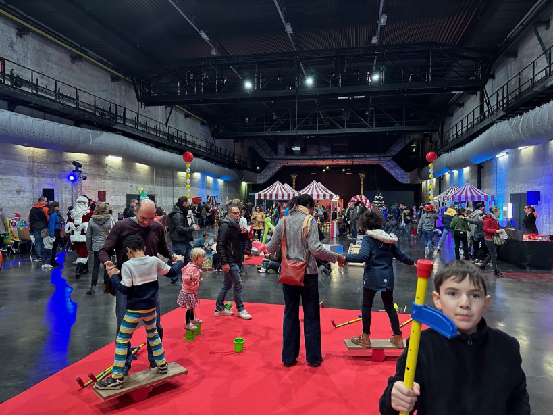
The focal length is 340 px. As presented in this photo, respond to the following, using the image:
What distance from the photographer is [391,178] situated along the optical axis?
106 feet

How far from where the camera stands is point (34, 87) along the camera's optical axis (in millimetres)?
11727

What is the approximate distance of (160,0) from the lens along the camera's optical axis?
1096cm

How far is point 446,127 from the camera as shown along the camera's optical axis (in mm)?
22922

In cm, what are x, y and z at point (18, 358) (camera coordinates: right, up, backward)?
(-275, -161, -358)

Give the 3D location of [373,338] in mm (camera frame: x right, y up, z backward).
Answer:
(1137, -1535, -3928)

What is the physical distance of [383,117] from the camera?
27.8m

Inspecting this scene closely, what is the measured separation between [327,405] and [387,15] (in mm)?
12917

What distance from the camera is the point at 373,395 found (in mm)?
2881

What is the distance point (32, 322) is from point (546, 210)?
13570mm

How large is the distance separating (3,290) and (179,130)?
57.3 feet

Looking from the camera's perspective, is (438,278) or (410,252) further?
(410,252)

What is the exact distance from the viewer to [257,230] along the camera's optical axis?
36.6 feet

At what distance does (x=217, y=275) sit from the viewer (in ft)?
25.9

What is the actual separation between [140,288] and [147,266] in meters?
0.19

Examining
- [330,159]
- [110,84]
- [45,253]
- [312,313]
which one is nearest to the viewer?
[312,313]

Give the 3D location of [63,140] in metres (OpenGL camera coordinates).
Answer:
(-6.88, 2.15, -10.88)

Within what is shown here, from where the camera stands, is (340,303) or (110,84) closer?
(340,303)

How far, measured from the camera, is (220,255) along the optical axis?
15.5 ft

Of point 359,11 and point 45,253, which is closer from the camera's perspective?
point 45,253

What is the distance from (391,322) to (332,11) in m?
11.4

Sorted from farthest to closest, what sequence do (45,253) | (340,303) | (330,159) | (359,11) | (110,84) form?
(330,159)
(110,84)
(359,11)
(45,253)
(340,303)

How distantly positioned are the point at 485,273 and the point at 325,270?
152 inches
